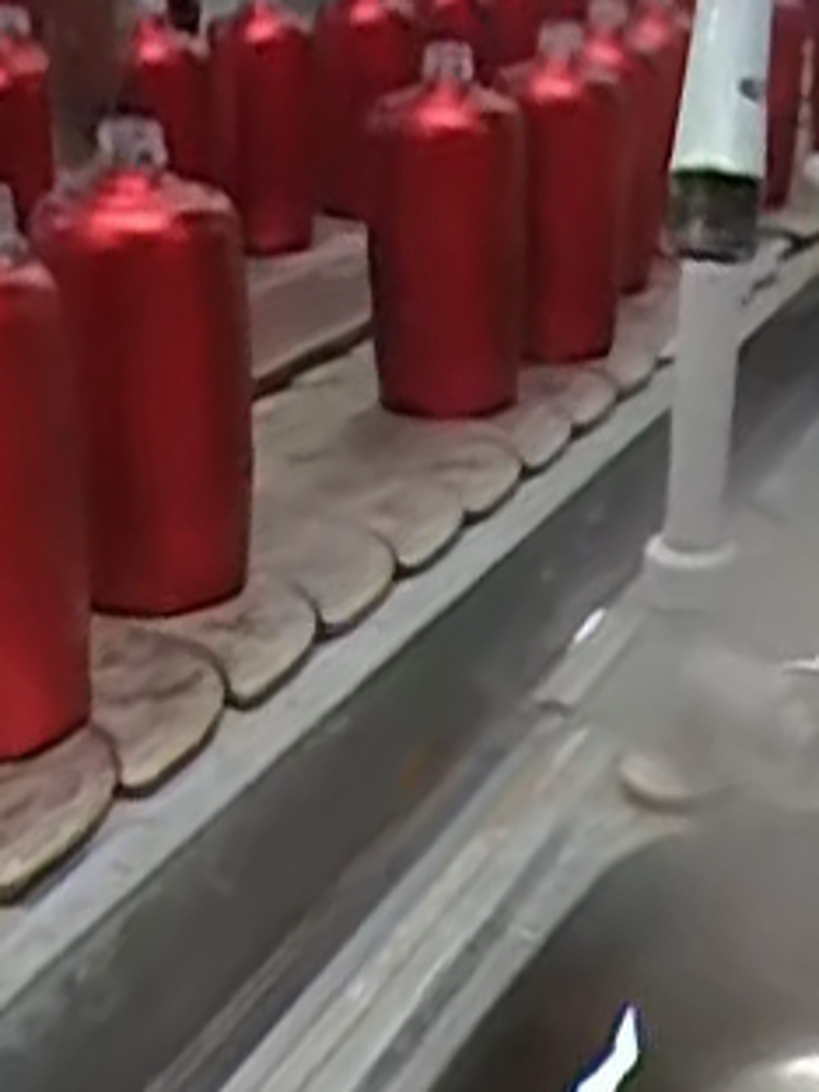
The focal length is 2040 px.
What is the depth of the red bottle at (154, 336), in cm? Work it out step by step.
Edge pixels: (112, 114), (196, 612)
Physical span ≈ 19.5 cm
Span in pixels = √((196 − 112)² + (612 − 114)²) = 505 px
Distance = focal length × physical span / span in pixels = 2040 × 19.5 / 505 = 78.8 cm
